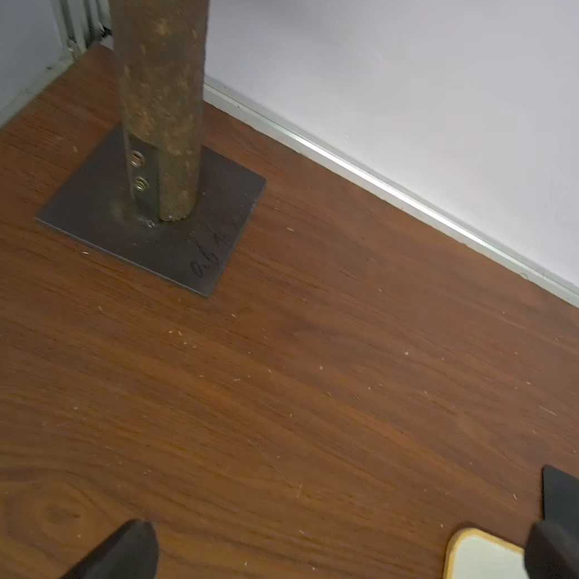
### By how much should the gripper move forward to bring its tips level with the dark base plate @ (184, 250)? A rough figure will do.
26 centimeters.

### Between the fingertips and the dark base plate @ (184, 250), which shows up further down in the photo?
The fingertips.

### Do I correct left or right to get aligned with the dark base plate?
Left.

